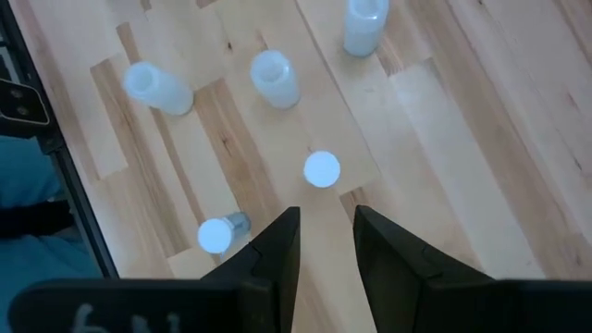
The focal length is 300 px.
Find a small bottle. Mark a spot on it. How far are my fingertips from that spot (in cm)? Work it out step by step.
Where the fingertips would meet: at (327, 222), depth ~ 10.9 cm
Small bottle: at (322, 170), depth ~ 21.7 cm
Ahead = object depth - fingertip depth = 21.7 - 10.9 = 10.8 cm
Right of the fingertips ~ 0.7 cm
Down from the fingertips ~ -1.9 cm
Total distance = sqrt(ahead**2 + right**2 + down**2) = sqrt(10.8**2 + 0.7**2 + (-1.9)**2) = 11.0 cm
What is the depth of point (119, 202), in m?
0.302
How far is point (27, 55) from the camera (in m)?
0.320
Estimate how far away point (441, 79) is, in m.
0.272
